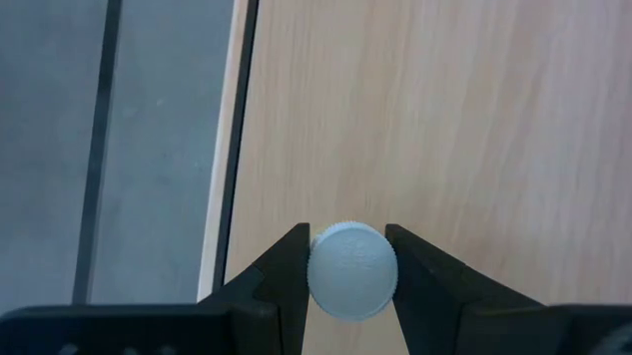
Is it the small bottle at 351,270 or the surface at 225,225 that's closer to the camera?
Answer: the small bottle at 351,270
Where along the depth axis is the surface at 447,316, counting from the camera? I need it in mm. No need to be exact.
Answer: ~64 millimetres
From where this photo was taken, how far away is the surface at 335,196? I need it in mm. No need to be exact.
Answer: ~161 millimetres
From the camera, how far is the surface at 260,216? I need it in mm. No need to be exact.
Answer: ~171 millimetres
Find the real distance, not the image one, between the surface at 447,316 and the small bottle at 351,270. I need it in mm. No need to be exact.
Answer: ~29 millimetres
